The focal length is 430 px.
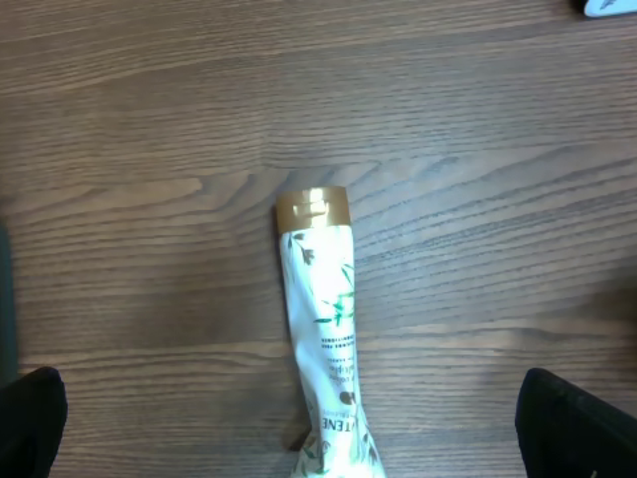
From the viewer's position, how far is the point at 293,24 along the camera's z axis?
1.069ft

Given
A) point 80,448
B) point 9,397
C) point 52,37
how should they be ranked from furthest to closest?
1. point 52,37
2. point 80,448
3. point 9,397

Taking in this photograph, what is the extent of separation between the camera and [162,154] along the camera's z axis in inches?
12.51

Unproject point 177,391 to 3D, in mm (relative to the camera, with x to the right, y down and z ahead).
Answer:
(-103, 111, 306)

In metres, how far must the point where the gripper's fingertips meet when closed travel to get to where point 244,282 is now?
0.222

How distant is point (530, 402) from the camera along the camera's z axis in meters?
0.086

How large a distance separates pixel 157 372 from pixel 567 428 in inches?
11.36

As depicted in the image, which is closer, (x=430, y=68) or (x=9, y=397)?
(x=9, y=397)

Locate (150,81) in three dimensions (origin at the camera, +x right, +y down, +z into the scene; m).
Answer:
(-0.129, -0.121, 0.322)

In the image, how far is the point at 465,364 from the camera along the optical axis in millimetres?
310

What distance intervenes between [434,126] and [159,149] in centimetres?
20.5

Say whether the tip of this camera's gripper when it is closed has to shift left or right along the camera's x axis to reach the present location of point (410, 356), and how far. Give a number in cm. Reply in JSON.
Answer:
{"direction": "right", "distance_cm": 7.3}

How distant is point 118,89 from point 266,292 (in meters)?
0.194

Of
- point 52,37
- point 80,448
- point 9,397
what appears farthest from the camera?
point 52,37

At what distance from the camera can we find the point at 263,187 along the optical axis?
317mm

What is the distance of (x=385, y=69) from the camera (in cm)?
32.4

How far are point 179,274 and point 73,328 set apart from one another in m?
0.091

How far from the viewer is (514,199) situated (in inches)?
12.55

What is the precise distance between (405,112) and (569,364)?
0.212m

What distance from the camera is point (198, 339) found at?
12.14 inches

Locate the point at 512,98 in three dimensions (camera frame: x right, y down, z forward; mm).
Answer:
(140, -102, 324)

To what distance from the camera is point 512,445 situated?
0.089 m

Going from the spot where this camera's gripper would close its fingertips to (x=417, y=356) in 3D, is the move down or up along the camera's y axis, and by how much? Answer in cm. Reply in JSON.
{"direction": "down", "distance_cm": 4.9}

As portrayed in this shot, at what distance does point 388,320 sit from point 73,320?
0.763ft

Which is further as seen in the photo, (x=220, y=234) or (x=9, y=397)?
(x=220, y=234)

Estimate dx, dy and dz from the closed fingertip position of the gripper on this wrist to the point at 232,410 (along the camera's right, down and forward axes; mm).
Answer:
(-53, 90, 211)

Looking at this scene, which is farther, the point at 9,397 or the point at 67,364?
the point at 67,364
